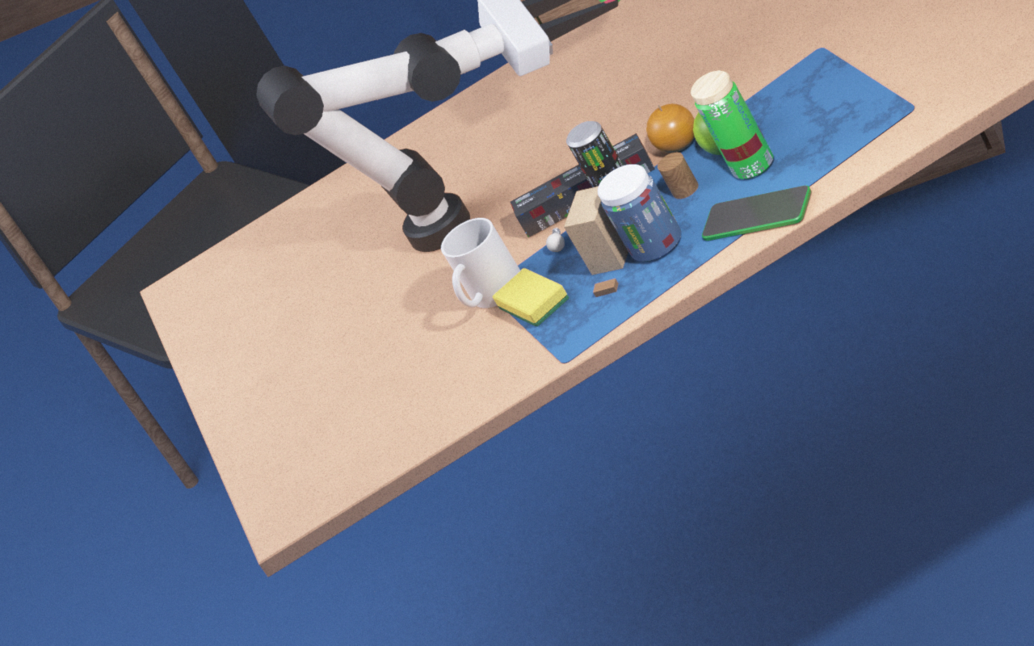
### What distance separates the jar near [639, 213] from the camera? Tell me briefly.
Estimated at 430 cm.

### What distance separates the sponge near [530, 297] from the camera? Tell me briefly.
Estimated at 438 cm.

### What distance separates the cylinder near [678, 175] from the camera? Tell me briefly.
Estimated at 441 cm.

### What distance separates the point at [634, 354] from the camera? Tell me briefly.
Estimated at 570 cm.

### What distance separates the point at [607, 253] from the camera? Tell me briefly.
Estimated at 436 cm.

